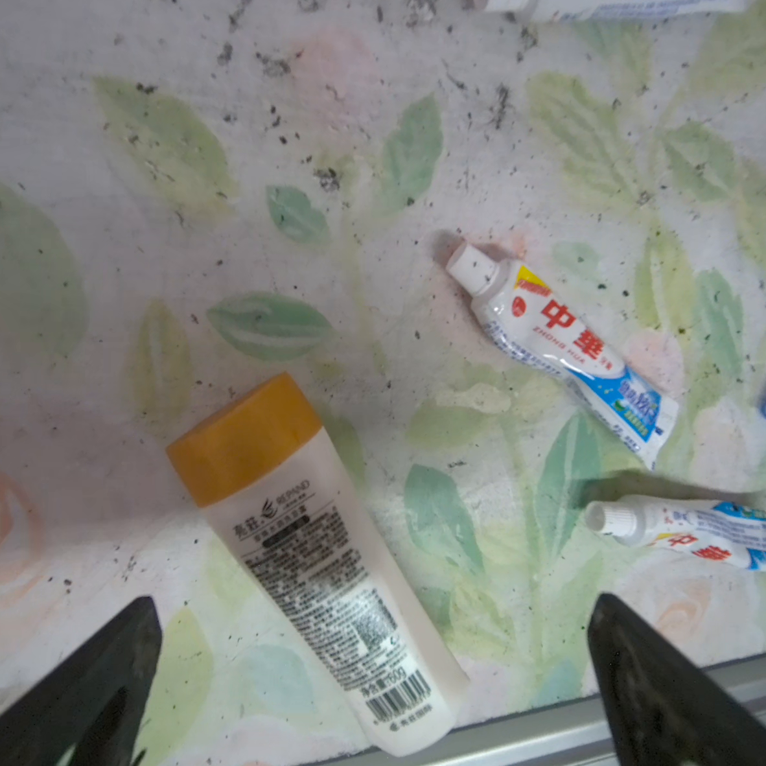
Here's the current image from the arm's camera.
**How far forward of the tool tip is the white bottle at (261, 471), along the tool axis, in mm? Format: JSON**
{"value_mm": 34}

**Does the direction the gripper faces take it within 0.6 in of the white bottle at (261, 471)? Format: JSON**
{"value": false}

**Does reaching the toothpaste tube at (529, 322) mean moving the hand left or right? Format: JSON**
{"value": "right"}

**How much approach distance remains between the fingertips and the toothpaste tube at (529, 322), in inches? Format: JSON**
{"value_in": 2.8}

